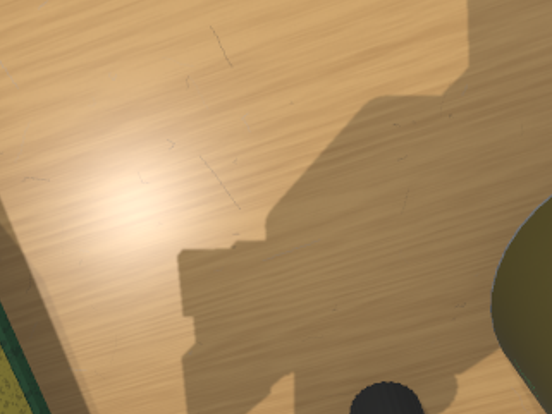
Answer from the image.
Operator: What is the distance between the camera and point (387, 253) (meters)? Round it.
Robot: 0.13 meters.
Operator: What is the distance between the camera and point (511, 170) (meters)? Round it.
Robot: 0.12 meters.
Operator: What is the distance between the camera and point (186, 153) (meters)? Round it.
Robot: 0.12 meters.
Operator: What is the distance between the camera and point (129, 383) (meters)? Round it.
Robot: 0.14 meters.
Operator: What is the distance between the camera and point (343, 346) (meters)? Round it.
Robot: 0.14 meters.
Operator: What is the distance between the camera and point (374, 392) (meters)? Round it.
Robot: 0.14 meters.
